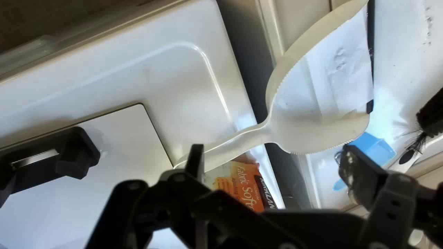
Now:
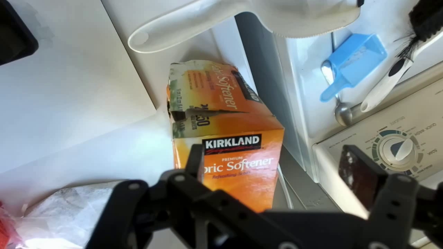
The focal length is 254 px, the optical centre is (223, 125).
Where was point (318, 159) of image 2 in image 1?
hidden
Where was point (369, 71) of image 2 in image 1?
hidden
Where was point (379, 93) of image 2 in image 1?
hidden
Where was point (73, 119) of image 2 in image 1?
hidden
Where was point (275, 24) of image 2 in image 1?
[292, 142]
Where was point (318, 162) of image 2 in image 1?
hidden
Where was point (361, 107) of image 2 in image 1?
hidden
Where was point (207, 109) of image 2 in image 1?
hidden
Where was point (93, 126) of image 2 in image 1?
hidden
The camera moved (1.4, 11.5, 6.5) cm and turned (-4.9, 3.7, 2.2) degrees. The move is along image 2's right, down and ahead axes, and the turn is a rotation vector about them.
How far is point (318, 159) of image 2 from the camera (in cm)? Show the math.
Match in image 1: hidden, so can't triangulate
Depth ≈ 55.3 cm
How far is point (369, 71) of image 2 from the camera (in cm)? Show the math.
Match in image 1: hidden, so can't triangulate
Depth ≈ 42.6 cm
